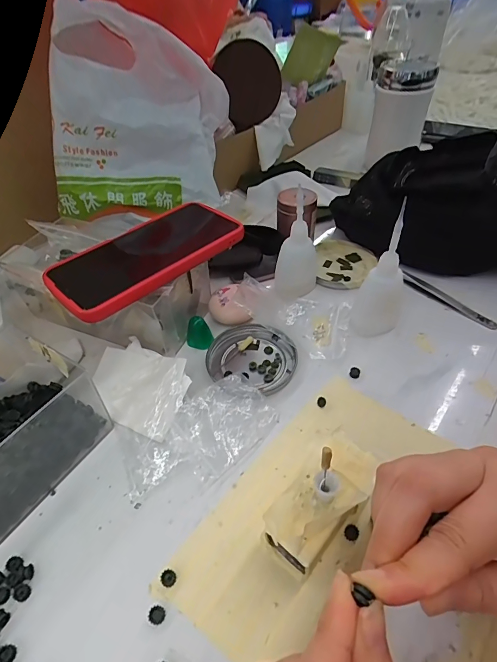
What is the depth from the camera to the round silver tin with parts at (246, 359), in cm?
34.3
